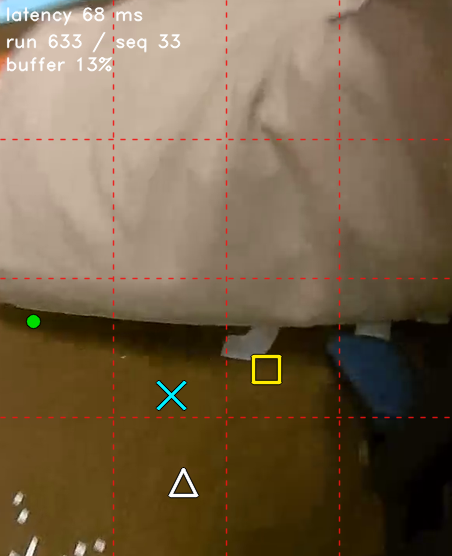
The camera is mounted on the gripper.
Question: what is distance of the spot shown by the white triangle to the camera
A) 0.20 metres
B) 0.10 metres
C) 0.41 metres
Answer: A

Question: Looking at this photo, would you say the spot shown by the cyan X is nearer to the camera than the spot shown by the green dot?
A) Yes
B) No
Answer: A

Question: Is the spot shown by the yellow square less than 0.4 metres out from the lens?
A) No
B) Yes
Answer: B

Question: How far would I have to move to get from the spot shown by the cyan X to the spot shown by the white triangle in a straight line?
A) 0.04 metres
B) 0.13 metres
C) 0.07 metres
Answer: A

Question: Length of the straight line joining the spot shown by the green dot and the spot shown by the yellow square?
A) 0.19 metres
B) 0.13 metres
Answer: B

